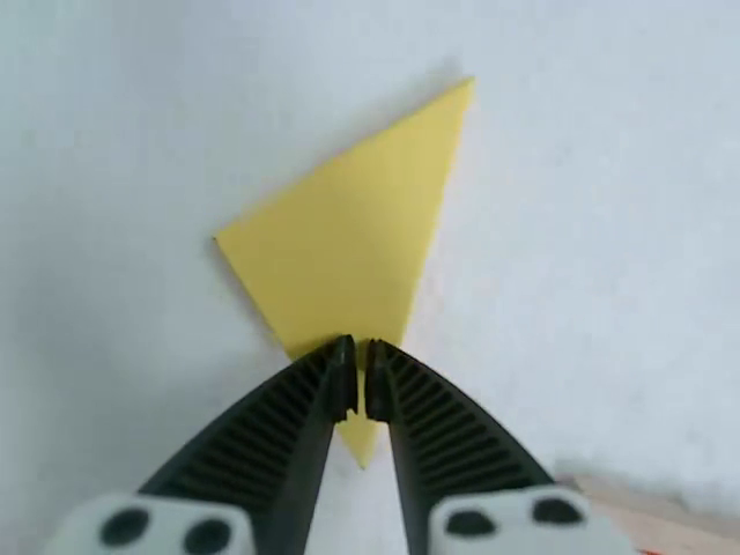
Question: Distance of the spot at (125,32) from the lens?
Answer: 12.9 centimeters from the camera.

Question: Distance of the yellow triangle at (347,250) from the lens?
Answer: 13.1 centimeters from the camera.

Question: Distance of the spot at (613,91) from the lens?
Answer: 11.8 centimeters from the camera.

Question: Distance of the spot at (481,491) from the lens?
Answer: 8.2 centimeters from the camera.

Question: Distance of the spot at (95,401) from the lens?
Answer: 14.5 centimeters from the camera.

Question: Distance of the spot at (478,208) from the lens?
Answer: 12.5 centimeters from the camera.

